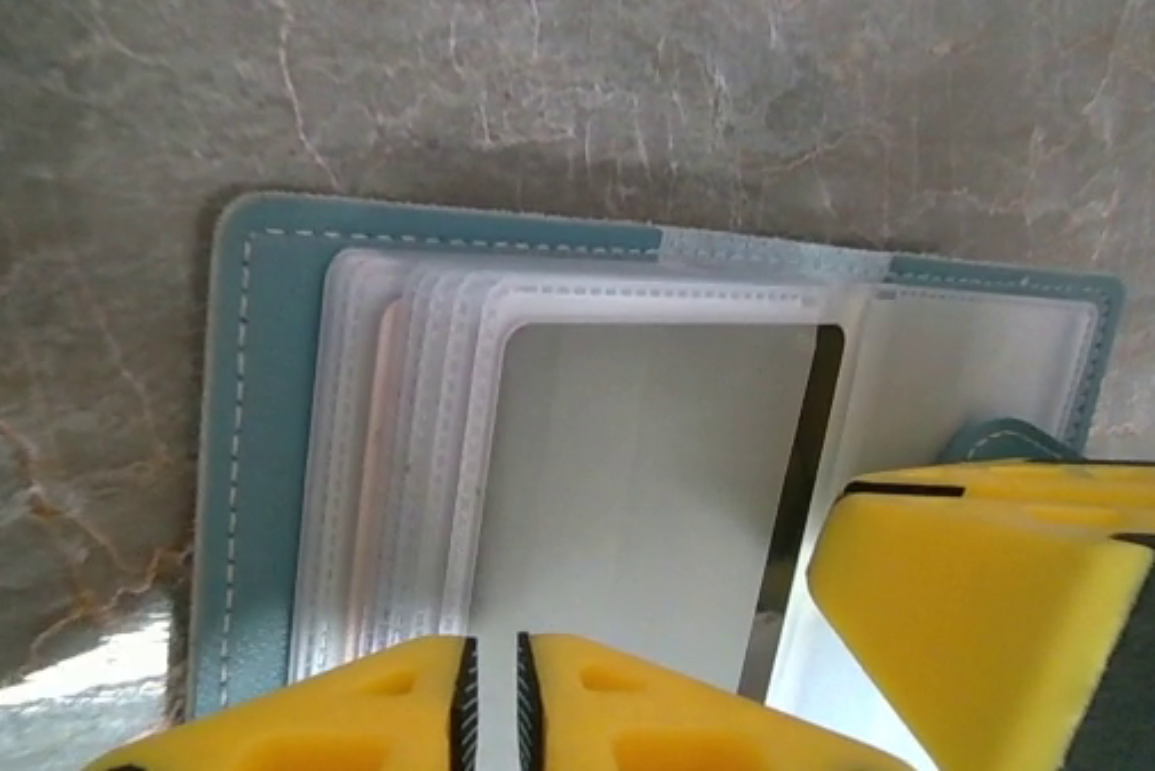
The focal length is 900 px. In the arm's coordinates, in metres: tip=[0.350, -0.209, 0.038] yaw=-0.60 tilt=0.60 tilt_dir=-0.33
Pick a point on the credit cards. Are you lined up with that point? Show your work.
Credit cards: pixel (657, 474)
Spot straight below the gripper: (425, 606)
Error right in the picture ~ 0.036 m
Error up in the picture ~ 0.008 m
Picture right, in the arm's axes = (cos(yaw), sin(yaw)) = (cos(-0.60), sin(-0.60)) = (0.825, -0.565)
Picture up, in the arm's axes = (-sin(yaw), cos(yaw)) = (0.565, 0.825)
Move = error right * picture right + error up * picture up = 0.036 * (0.825, -0.565) + 0.008 * (0.565, 0.825) = (0.034, -0.014) m
Goal = tip + move = (0.350, -0.209) + (0.034, -0.014) = (0.384, -0.223) m
Length of the move = sqrt(0.034**2 + (-0.014)**2) = 0.037 m
Lined up (within 0.02 m)? 0.037 >= 0.02, so no
